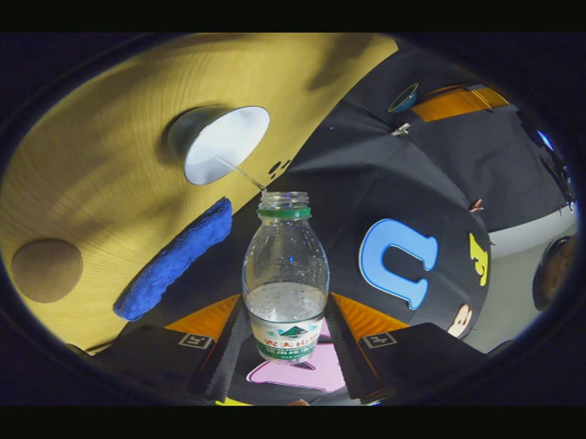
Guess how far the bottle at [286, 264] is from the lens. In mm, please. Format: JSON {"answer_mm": 118}
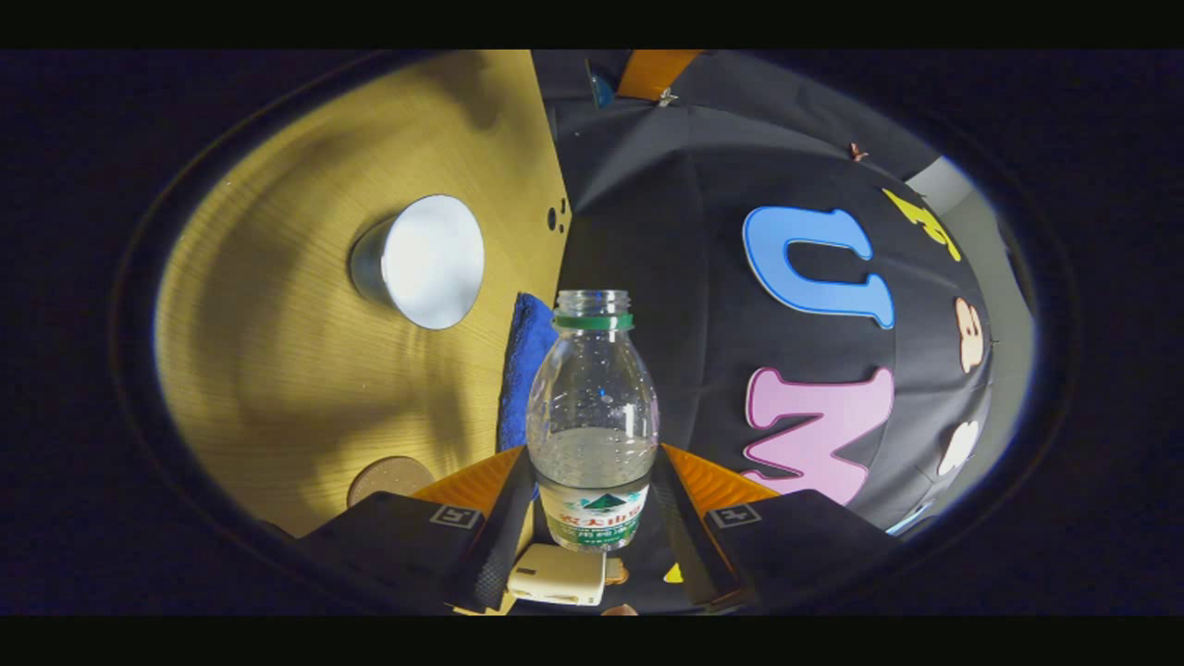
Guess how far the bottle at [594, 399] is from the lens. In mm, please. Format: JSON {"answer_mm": 116}
